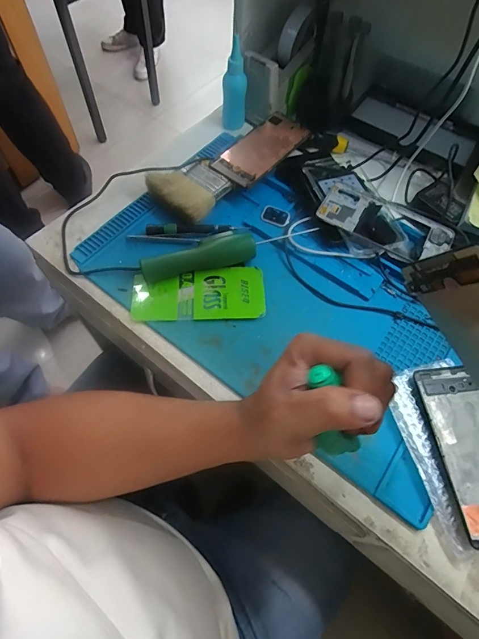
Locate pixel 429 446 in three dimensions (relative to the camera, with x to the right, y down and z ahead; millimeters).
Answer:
(183, 123, 355)

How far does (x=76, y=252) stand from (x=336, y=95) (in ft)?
1.404

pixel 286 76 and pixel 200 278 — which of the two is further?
pixel 286 76

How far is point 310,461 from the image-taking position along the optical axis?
0.358 metres

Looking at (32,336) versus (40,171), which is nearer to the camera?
(32,336)

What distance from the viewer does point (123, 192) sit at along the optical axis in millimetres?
492

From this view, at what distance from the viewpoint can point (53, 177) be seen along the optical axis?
1424 millimetres

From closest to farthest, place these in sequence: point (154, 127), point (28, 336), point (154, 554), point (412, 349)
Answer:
point (154, 554), point (412, 349), point (28, 336), point (154, 127)

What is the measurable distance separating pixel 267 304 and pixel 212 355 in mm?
88

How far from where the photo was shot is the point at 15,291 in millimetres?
814

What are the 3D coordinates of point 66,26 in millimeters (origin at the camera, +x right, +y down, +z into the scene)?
(-488, -828, 1044)

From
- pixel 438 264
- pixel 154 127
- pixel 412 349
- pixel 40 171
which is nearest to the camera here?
pixel 438 264

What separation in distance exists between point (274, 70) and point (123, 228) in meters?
0.307

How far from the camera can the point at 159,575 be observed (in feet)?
1.007

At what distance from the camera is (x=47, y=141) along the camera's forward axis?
1.277 metres

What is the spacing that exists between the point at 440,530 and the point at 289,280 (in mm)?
292

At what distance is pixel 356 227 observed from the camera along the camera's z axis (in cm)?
45.6

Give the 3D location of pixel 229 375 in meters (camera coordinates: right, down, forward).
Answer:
(-0.011, 0.062, 0.404)

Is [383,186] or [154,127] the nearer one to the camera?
[383,186]

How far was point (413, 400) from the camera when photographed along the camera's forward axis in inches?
14.84

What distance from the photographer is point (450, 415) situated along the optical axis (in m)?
0.365

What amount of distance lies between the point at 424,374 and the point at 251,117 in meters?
0.446

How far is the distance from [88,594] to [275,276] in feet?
1.128
